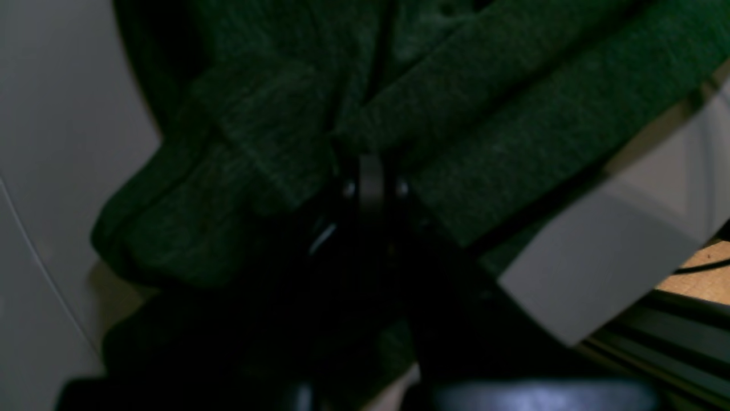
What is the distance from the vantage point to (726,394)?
152 mm

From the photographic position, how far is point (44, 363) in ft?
0.407

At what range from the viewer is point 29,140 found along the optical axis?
11.5 cm

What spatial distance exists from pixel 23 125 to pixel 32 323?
3.10 inches

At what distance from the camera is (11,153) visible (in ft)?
0.374

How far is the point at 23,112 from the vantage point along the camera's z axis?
0.113m

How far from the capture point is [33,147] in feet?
0.380

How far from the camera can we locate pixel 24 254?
0.120 m

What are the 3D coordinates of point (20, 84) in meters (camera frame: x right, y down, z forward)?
(-0.129, -0.046, 0.112)

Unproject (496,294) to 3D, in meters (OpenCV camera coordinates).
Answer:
(0.026, 0.018, 0.065)

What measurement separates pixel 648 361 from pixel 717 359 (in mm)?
31

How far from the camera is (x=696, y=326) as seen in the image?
0.628 feet

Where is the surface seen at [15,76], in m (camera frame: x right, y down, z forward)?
(-0.131, -0.049, 0.111)

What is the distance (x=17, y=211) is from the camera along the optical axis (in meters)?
0.118
